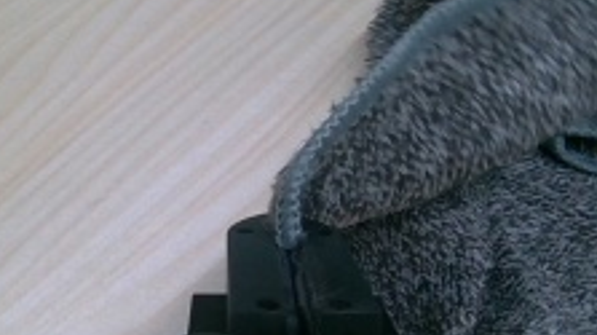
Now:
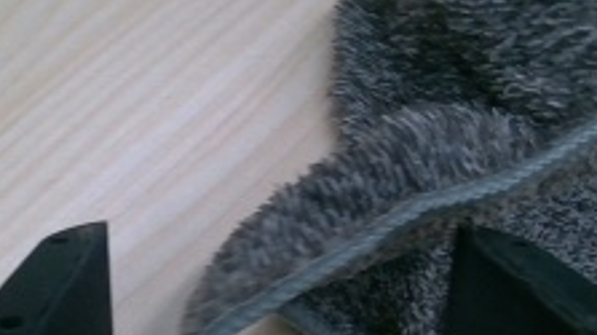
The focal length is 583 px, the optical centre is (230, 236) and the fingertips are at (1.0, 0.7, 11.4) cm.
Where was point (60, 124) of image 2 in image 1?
[106, 147]
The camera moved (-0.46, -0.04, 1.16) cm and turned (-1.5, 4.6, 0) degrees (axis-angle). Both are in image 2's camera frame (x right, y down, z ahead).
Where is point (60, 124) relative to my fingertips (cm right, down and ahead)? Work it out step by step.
In image 1: (106, 147)
Lens distortion: small
Corrected for the turn = (106, 147) rotated by (1.5, -4.6, 0) degrees = (55, 129)
Parallax in x = 55 - 60 = -5 px, too small to triangulate
Depth by eye ≈ 18.7 cm
Right of the camera = (x - centre x) * depth / focal length = (60 - 230) * 18.7 / 583 = -5.5 cm
Down from the camera = (y - centre y) * depth / focal length = (124 - 236) * 18.7 / 583 = -3.6 cm
Offset = (right, down, depth) - fingertips = (-5.5, -3.6, 18.7) - (1.0, 0.7, 11.4) = (-6.5, -4.3, 7.3) cm
Would the fingertips close on that exact spot? no
